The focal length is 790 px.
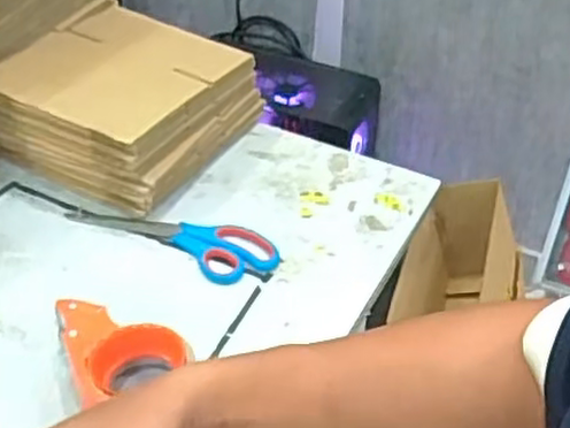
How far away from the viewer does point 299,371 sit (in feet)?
1.47

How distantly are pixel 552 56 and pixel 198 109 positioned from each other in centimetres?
83.5

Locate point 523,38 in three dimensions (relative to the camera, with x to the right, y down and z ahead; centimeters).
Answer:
(44.7, -32.6, 147.0)

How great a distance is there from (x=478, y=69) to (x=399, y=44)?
174 mm

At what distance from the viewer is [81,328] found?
0.69 m

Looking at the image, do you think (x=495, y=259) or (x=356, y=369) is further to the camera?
(x=495, y=259)

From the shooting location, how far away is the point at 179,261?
833mm

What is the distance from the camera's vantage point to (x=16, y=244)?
32.56 inches

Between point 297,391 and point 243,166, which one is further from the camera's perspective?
point 243,166

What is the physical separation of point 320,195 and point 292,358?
1.560 feet

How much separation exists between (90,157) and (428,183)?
37.2cm

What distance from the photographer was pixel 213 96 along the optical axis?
2.998 feet

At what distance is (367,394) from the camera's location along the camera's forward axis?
1.478ft

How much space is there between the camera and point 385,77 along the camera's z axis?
1.66 meters

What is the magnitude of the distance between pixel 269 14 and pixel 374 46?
244 millimetres

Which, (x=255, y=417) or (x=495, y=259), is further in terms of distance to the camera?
(x=495, y=259)

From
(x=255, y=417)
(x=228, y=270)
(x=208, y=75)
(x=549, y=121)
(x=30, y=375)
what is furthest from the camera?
(x=549, y=121)

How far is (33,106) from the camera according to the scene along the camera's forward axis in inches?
33.61

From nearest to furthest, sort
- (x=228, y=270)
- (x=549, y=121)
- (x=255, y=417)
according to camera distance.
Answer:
(x=255, y=417), (x=228, y=270), (x=549, y=121)

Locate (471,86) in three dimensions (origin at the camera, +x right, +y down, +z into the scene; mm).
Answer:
(369, -249, 1552)

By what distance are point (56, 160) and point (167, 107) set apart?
0.13 meters

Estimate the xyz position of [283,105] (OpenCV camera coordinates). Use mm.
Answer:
(0, -213, 1599)

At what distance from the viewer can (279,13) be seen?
5.687ft
